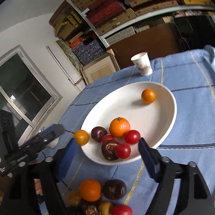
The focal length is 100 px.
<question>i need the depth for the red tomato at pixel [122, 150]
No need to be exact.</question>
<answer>Its depth is about 0.15 m.</answer>
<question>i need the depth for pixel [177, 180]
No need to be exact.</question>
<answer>Its depth is about 0.10 m.</answer>
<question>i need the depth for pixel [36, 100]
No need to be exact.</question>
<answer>Its depth is about 1.20 m.</answer>
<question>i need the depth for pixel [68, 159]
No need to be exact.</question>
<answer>Its depth is about 0.08 m.</answer>
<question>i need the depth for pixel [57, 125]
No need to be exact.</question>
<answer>Its depth is about 0.15 m.</answer>
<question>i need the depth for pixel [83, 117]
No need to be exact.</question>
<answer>Its depth is about 0.42 m.</answer>
